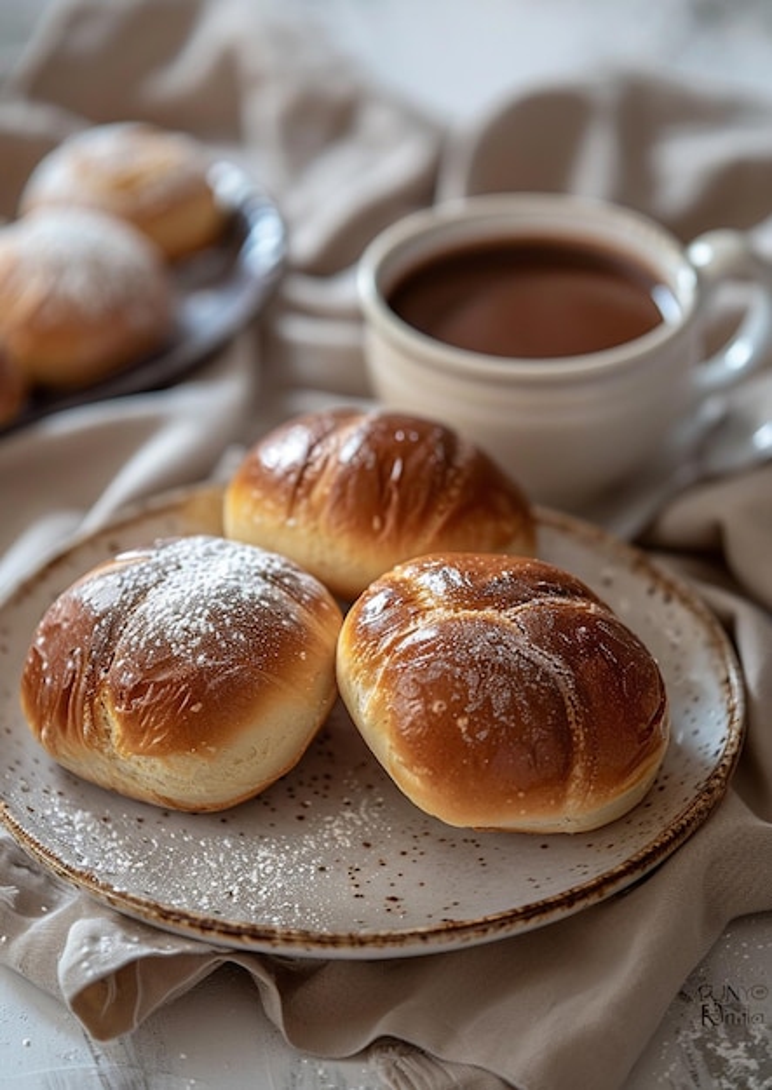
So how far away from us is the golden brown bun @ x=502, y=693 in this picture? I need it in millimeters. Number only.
615
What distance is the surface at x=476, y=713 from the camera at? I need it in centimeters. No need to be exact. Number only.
61
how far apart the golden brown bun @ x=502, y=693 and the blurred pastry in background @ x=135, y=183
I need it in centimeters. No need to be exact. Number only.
36
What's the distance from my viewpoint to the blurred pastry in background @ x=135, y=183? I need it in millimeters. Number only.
898
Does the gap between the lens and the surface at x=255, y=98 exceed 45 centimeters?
yes
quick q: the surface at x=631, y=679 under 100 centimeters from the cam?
yes
